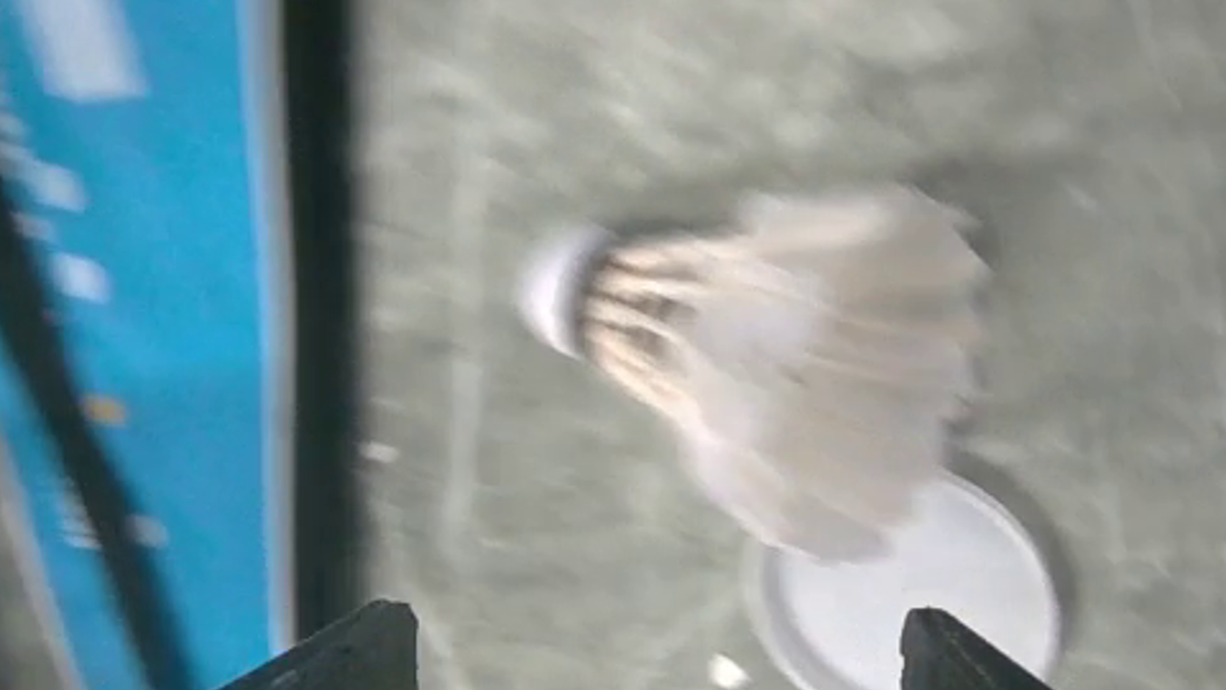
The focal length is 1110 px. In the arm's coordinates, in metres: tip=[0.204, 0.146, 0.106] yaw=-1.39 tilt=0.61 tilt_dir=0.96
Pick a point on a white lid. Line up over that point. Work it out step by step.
White lid: pixel (959, 563)
Going straight down, the gripper lands at: (832, 435)
Gap right in the picture ≈ 0.021 m
Gap up in the picture ≈ -0.035 m
Picture right, in the arm's axes = (cos(yaw), sin(yaw)) = (cos(-1.39), sin(-1.39)) = (0.180, -0.984)
Picture up, in the arm's axes = (-sin(yaw), cos(yaw)) = (0.984, 0.180)
Move = gap right × picture right + gap up × picture up = 0.021 × (0.180, -0.984) + (-0.035) × (0.984, 0.180) = (-0.031, -0.027) m
Target = tip + move = (0.204, 0.146) + (-0.031, -0.027) = (0.173, 0.119) m
Distance to move = √((-0.031)² + (-0.027)²) = 0.041 m
Lined up to begin with (within 0.02 m)? 0.041 ≥ 0.02, so no
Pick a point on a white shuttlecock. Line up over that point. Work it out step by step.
White shuttlecock: pixel (785, 330)
Going straight down, the gripper lands at: (832, 435)
Gap right in the picture ≈ -0.010 m
Gap up in the picture ≈ 0.019 m
Picture right, in the arm's axes = (cos(yaw), sin(yaw)) = (cos(-1.39), sin(-1.39)) = (0.180, -0.984)
Picture up, in the arm's axes = (-sin(yaw), cos(yaw)) = (0.984, 0.180)
Move = gap right × picture right + gap up × picture up = -0.010 × (0.180, -0.984) + 0.019 × (0.984, 0.180) = (0.017, 0.013) m
Target = tip + move = (0.204, 0.146) + (0.017, 0.013) = (0.221, 0.159) m
Distance to move = √(0.017² + 0.013²) = 0.021 m
Lined up to begin with (within 0.02 m)? 0.021 ≥ 0.02, so no
